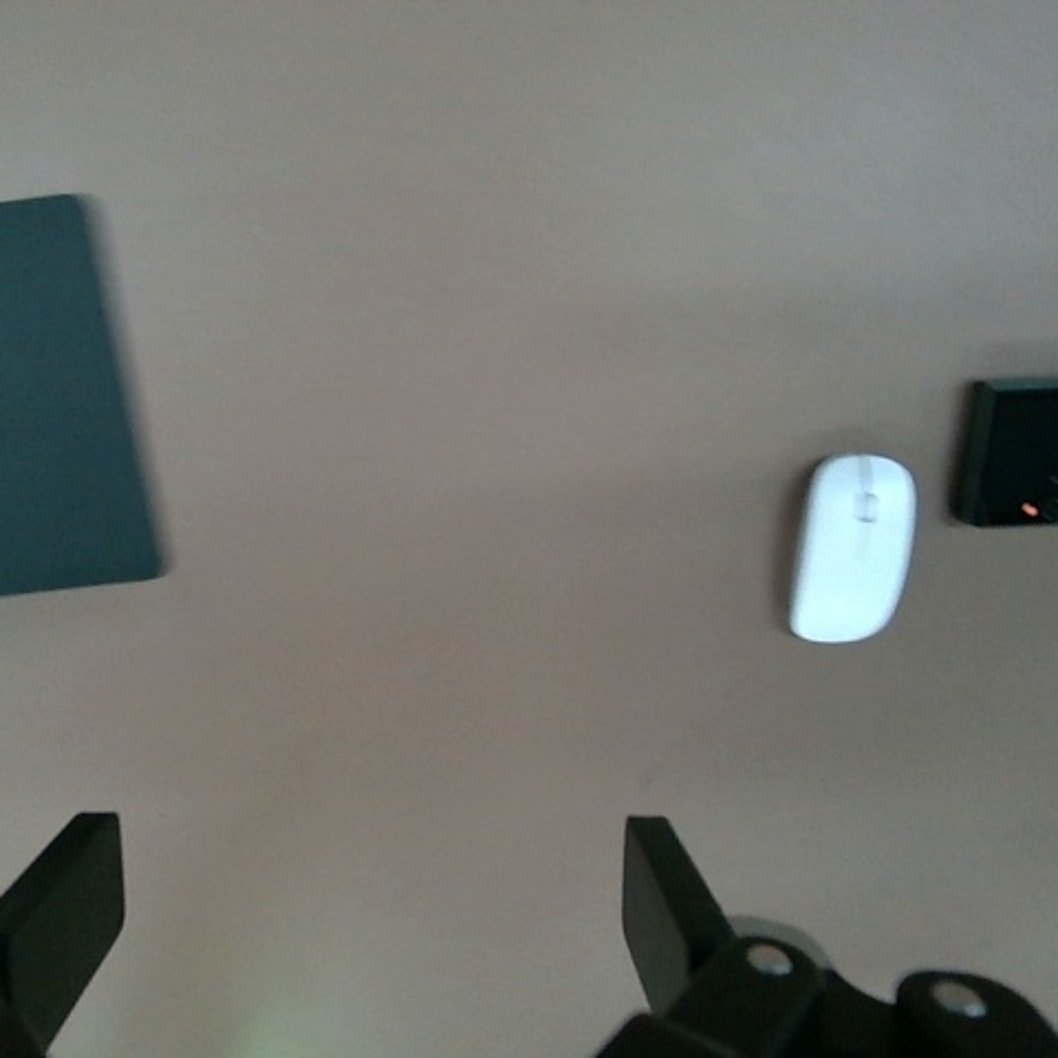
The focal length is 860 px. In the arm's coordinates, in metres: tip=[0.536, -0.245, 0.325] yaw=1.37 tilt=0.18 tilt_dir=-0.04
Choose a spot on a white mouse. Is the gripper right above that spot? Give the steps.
White mouse: pixel (856, 534)
Going straight down, the gripper lands at: (388, 496)
Error right in the image ≈ 0.259 m
Error up in the image ≈ -0.025 m
Image right, in the arm's axes = (cos(yaw), sin(yaw)) = (cos(1.37), sin(1.37)) = (0.199, 0.980)
Image up, in the arm's axes = (-sin(yaw), cos(yaw)) = (-0.980, 0.199)
Move = error right × image right + error up × image up = 0.259 × (0.199, 0.980) + (-0.025) × (-0.980, 0.199) = (0.076, 0.249) m
Goal = tip + move = (0.536, -0.245) + (0.076, 0.249) = (0.612, 0.004) m
Length of the move = √(0.076² + 0.249²) = 0.260 m
Lined up (within 0.02 m)? 0.260 ≥ 0.02, so no
